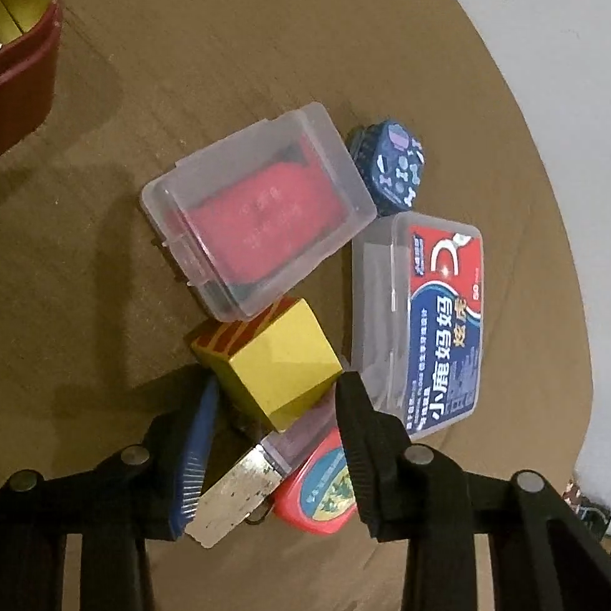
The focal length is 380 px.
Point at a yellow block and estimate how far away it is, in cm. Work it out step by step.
Position in the image: (275, 362)
Edges: (245, 322), (312, 405)
Span in the image = √((312 - 245)² + (405 - 322)²) = 107 px
Real span ≈ 3.4 cm
Depth = focal length · real span / span in the image = 380 · 3.4 / 107 = 12.1 cm
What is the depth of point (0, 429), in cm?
9.3
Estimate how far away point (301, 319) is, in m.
0.114
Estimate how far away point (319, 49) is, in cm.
14.6
